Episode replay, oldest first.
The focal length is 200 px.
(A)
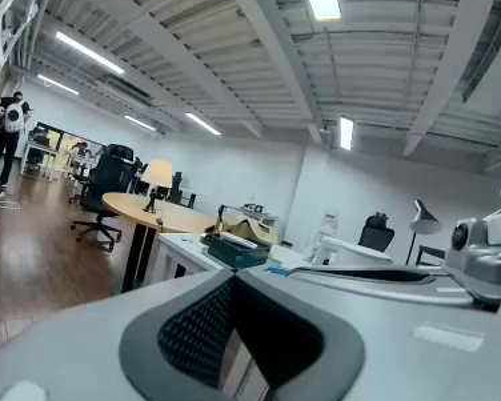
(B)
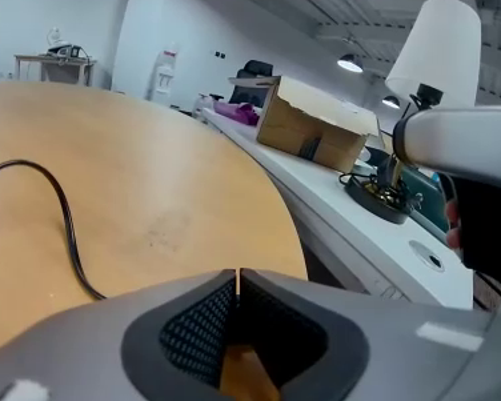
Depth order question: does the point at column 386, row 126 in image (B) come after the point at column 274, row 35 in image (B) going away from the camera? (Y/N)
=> Y.
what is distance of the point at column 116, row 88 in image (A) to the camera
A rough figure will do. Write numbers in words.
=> Three hundred seventy-nine centimetres.
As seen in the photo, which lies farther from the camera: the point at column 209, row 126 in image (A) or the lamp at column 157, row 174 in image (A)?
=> The point at column 209, row 126 in image (A).
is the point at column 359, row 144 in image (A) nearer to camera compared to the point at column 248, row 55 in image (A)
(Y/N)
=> N.
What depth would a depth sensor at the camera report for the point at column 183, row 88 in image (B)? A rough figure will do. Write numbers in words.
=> Three hundred thirty-three centimetres.
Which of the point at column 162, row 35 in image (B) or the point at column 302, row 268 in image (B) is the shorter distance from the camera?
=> The point at column 302, row 268 in image (B).
